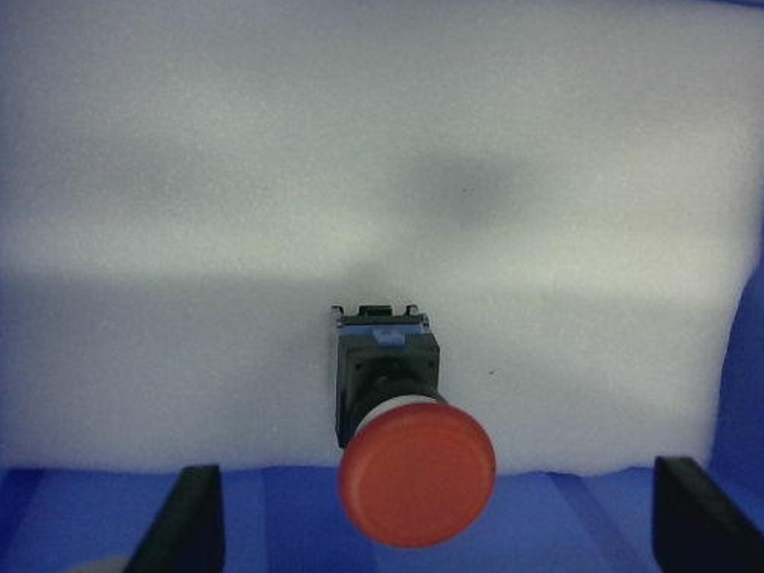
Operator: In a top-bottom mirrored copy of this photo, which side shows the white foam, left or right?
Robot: Left.
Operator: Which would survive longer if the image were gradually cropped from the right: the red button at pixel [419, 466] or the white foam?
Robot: The white foam.
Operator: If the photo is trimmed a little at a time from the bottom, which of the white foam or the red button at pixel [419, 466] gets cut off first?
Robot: The red button.
